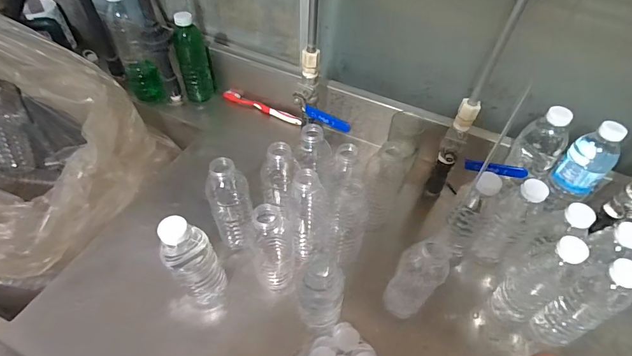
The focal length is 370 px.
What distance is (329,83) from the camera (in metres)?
0.705

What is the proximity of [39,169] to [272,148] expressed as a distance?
665mm

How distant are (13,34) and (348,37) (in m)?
0.555

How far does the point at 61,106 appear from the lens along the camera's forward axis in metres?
0.617

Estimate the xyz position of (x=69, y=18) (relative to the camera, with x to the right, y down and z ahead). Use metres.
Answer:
(-0.596, -0.385, 0.947)

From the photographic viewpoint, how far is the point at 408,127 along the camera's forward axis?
0.660 metres

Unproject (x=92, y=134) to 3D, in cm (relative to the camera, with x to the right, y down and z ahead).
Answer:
(-35.5, -6.8, 61.5)

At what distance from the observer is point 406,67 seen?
709 mm

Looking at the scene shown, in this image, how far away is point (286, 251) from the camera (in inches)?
21.82

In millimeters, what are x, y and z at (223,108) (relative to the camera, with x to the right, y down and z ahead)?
(-209, -158, 863)

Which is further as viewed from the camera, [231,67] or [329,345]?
[231,67]

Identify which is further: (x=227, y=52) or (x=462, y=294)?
(x=227, y=52)

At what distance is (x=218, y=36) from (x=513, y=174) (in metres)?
0.750

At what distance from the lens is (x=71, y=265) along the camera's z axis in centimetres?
58.1

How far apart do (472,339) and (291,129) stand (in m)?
0.504

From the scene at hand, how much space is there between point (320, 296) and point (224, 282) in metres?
0.146

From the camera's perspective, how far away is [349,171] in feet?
1.750

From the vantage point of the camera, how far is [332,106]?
2.350 feet

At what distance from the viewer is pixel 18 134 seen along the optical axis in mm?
862

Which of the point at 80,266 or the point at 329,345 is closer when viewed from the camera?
the point at 329,345

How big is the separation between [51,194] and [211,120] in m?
0.346

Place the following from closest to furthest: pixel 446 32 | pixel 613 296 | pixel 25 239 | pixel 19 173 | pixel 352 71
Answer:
1. pixel 613 296
2. pixel 25 239
3. pixel 446 32
4. pixel 352 71
5. pixel 19 173

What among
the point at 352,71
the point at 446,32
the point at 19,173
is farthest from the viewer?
the point at 19,173
